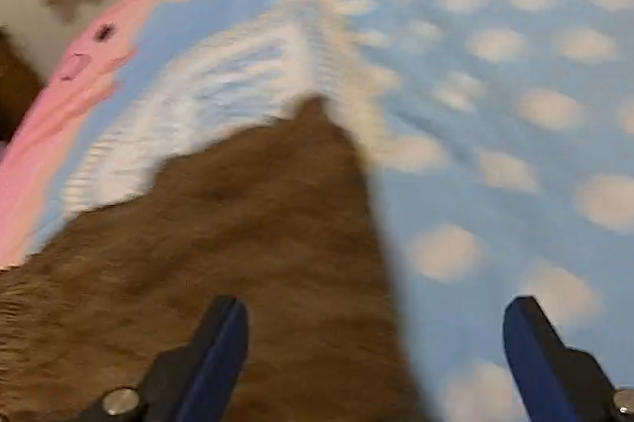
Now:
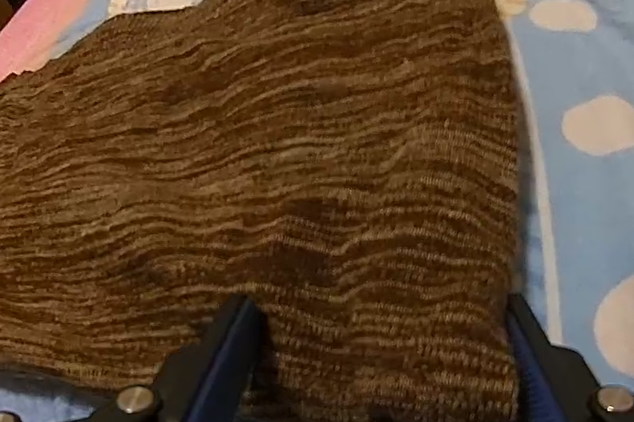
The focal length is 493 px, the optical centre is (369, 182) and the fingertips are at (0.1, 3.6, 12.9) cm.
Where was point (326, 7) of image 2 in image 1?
[236, 193]
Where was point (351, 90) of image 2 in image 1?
[264, 272]
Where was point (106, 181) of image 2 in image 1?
[108, 367]
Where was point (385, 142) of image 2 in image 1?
[291, 313]
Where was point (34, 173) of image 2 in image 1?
[50, 365]
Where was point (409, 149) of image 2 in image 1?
[305, 318]
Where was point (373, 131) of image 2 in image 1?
[284, 303]
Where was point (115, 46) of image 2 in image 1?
[84, 244]
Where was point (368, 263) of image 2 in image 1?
[296, 399]
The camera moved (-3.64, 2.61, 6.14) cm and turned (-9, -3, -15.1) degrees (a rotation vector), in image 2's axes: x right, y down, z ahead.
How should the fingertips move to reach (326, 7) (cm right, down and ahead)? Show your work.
Match in image 1: (236, 193)
Lens distortion: too large to triangulate
Estimated depth ≈ 21.4 cm
Right of the camera ≈ -1.9 cm
Down from the camera ≈ -8.0 cm
From the fingertips = (right, down, depth) - fingertips = (-1.9, -8.0, 21.4) - (0.1, 3.6, 12.9) = (-2.0, -11.6, 8.5) cm
Between the fingers? no
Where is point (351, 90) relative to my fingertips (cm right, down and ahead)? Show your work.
Match in image 1: (264, 272)
Lens distortion: small
Without the rotation = (264, 272) rotated by (9, 3, 15.1) degrees = (282, 168)
Disparity in y = 168 - 90 = 78 px
Pixels from centre = 168 - 182 = -14 px
Depth = (focal length · move down - pixels from centre · move ahead) / disparity = (493 · 2.61 - (-14) · 6.14) / 78 = (1286.73 - (-85.96)) / 78 = 1372.69 / 78 = 17.6 cm
Right of the camera = (x - centre x) · depth / focal length = (351 - 369) · 17.6 / 493 = -0.6 cm
Down from the camera = (y - centre y) · depth / focal length = (90 - 182) · 17.6 / 493 = -3.3 cm
From the fingertips = (right, down, depth) - fingertips = (-0.6, -3.3, 17.6) - (0.1, 3.6, 12.9) = (-0.7, -6.9, 4.7) cm
Between the fingers? no
